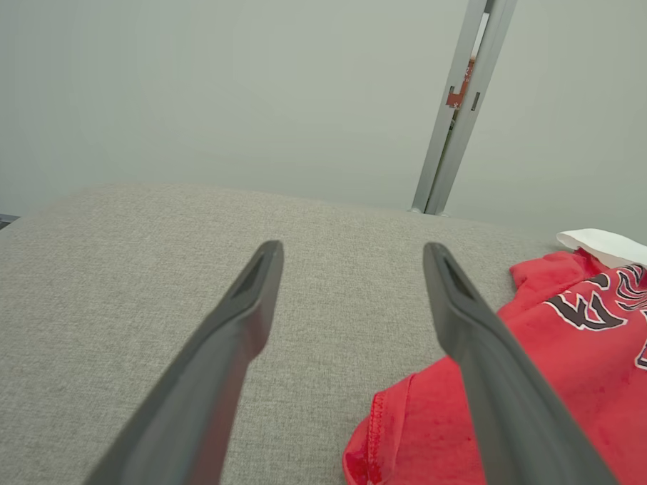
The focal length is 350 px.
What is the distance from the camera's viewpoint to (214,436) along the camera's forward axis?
0.064 m

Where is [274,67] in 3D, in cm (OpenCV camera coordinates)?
(-9.1, -32.6, 63.8)

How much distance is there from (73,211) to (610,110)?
0.904m

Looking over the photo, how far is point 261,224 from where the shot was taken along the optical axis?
371 millimetres

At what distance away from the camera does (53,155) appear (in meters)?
0.748

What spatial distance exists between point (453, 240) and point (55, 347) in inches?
14.55

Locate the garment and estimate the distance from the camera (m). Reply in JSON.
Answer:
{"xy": [598, 373], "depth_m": 0.216}

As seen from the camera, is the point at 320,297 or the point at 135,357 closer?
the point at 135,357

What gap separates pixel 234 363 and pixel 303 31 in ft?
2.186

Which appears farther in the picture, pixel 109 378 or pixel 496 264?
pixel 496 264

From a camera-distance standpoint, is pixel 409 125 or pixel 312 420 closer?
pixel 312 420

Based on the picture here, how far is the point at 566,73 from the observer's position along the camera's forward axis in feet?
2.009

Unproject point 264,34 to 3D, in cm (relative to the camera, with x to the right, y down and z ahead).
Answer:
(-10.6, -37.2, 61.1)

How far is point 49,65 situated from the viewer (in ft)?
2.145

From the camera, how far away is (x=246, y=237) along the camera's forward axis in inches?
13.59

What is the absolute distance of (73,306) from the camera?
0.828 ft

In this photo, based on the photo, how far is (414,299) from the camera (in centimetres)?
29.2

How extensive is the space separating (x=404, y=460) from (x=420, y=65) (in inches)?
25.32
